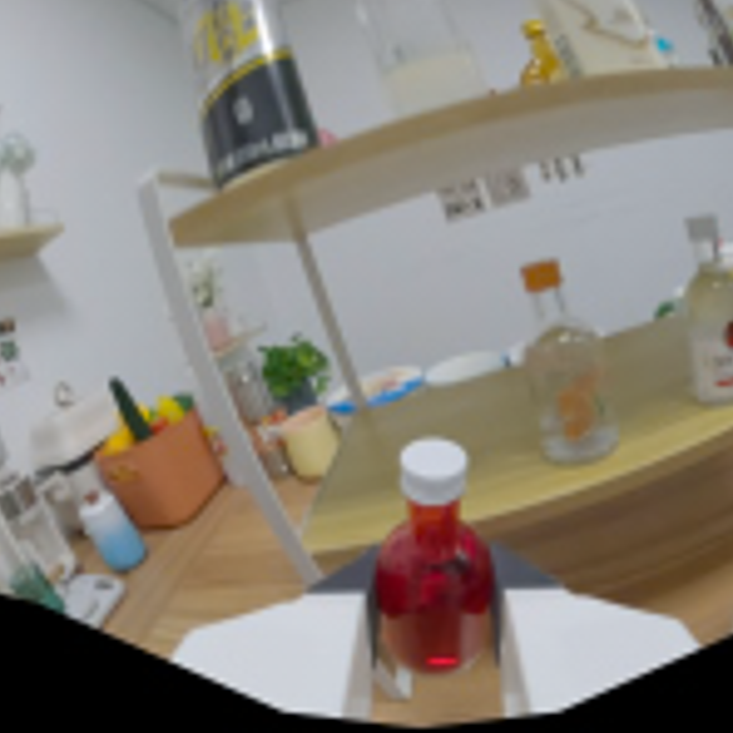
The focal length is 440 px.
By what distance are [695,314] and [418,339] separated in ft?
6.205

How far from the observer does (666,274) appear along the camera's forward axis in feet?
5.713

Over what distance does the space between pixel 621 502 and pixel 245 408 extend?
54.3 cm

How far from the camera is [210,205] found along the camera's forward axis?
162 millimetres

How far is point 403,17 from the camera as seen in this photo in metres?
0.142

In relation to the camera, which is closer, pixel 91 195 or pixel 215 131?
pixel 215 131

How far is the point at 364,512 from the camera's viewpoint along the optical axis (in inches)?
8.82

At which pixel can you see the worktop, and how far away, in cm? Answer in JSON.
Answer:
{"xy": [680, 507], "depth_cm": 29.5}

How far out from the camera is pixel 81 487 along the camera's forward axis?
602mm

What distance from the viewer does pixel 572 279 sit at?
1.842 meters

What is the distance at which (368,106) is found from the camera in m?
1.777

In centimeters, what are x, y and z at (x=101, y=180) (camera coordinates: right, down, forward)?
(-83.5, -54.0, 104.5)

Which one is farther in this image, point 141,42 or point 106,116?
point 141,42

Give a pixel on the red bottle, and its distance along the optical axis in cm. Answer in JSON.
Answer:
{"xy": [433, 581], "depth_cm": 9.8}

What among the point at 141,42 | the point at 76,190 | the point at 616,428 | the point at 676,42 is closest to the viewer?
the point at 616,428

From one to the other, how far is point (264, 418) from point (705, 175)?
7.619 ft

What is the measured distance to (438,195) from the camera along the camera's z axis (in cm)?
184.0

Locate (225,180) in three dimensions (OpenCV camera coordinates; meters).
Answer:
(-0.064, -0.080, 0.171)

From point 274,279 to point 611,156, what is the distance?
1.759 metres
